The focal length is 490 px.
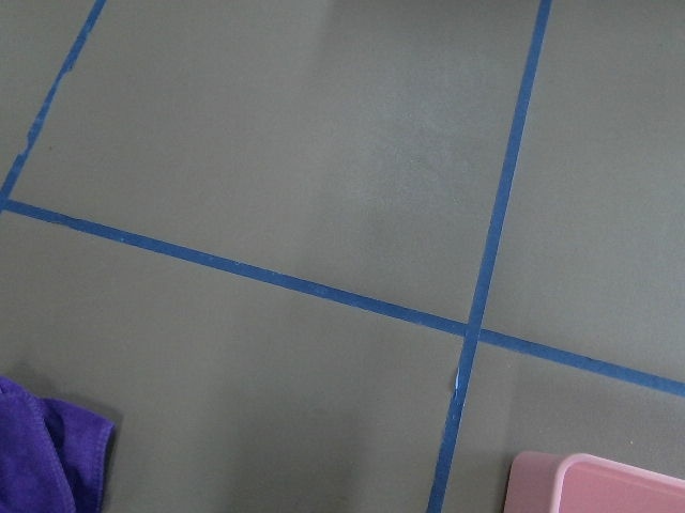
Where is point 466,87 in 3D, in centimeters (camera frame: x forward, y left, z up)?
(43.8, -10.8, 14.9)

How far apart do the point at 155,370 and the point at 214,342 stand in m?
0.049

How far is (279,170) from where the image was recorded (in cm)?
42.0

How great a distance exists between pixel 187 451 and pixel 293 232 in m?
0.184

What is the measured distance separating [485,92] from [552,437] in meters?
0.289

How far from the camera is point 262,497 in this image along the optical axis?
1.164 feet

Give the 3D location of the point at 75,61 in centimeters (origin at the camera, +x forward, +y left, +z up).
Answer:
(45.1, 24.5, 17.7)

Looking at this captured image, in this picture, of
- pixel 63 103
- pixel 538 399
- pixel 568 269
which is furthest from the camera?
pixel 63 103

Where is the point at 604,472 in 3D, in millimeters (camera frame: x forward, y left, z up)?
(351, -185, -156)

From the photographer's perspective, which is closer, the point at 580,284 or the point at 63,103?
the point at 580,284

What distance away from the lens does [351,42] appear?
45.2 centimetres

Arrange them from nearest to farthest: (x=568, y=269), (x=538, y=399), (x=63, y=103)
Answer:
(x=538, y=399)
(x=568, y=269)
(x=63, y=103)

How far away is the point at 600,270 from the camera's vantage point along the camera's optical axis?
0.393 m

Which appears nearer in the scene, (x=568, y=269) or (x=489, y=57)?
(x=568, y=269)

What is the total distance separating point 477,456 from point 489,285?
5.03 inches

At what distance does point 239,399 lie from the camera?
373 mm

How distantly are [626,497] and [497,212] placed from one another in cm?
22.8

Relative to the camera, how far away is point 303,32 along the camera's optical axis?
0.455m

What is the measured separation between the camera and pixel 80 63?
45.0cm

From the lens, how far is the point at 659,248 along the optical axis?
15.66 inches

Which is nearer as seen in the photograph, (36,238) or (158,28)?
(36,238)

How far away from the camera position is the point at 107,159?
42.5 centimetres

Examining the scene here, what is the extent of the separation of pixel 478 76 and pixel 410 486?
345 millimetres
